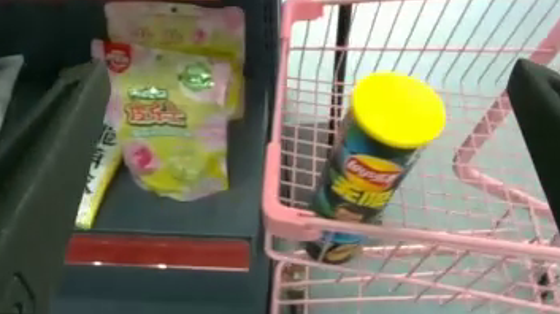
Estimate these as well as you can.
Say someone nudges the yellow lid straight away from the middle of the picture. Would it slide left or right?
right
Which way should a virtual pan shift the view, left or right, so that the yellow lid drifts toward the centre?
right
